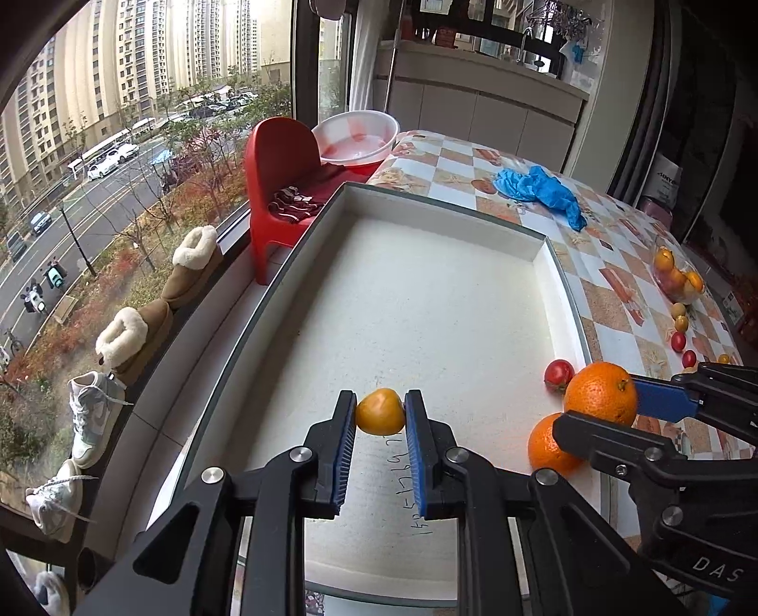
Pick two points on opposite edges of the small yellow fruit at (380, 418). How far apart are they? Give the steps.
Actual span: about 1.9 cm
Opposite edges: (375, 390), (383, 435)
Span in pixels = sqrt((383 - 375)^2 + (435 - 390)^2) = 46 px
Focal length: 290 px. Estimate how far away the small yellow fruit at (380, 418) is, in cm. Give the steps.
Distance from the camera = focal length * actual span / span in pixels = 290 * 1.9 / 46 = 12.0 cm
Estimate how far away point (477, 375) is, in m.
0.180
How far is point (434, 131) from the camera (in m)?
1.363
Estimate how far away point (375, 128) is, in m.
1.099
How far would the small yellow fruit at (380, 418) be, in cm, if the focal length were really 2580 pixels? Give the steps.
Distance from the camera = focal length * actual span / span in pixels = 2580 * 1.9 / 46 = 106.6 cm
